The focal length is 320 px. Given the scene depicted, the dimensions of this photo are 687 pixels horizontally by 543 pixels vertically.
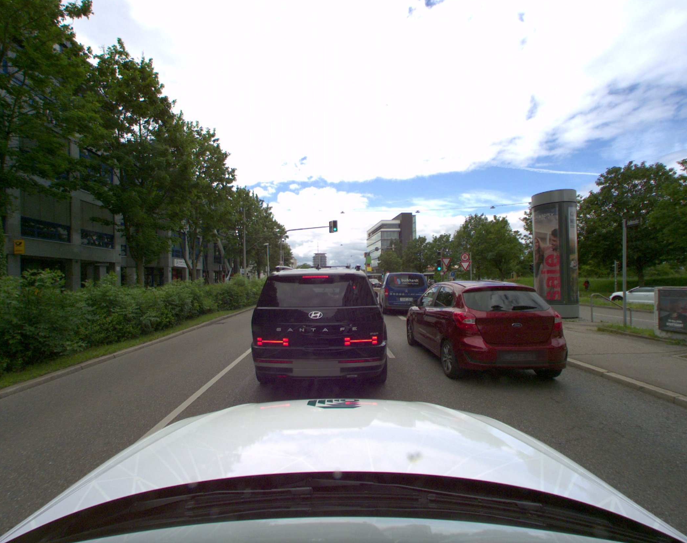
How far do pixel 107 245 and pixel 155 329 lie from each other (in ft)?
52.5

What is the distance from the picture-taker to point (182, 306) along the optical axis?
11301 mm

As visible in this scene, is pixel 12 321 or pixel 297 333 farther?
pixel 12 321

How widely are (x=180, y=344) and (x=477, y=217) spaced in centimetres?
6291

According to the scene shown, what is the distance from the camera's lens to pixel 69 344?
240 inches

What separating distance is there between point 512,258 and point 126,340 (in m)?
46.6

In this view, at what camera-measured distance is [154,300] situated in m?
9.61

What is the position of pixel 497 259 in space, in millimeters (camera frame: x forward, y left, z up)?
(44409, -20822, 1604)

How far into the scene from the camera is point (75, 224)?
731 inches

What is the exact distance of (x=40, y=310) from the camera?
5.94 metres

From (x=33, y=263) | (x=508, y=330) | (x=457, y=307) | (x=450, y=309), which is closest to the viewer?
(x=508, y=330)

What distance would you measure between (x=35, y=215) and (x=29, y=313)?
15.1m

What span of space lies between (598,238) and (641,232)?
126 inches

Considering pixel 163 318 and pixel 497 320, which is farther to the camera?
pixel 163 318

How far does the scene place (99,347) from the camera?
24.0 feet

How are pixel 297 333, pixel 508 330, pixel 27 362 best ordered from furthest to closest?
1. pixel 27 362
2. pixel 508 330
3. pixel 297 333

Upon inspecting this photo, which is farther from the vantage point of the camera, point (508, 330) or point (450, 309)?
point (450, 309)

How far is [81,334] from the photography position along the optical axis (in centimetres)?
696

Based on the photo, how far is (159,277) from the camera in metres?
36.5

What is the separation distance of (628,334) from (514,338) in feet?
19.4

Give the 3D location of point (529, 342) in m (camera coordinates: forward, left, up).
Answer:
(4.42, -2.50, -0.96)

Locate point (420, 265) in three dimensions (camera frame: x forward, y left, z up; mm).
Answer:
(66669, -15758, 1093)

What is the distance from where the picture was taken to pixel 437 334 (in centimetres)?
552
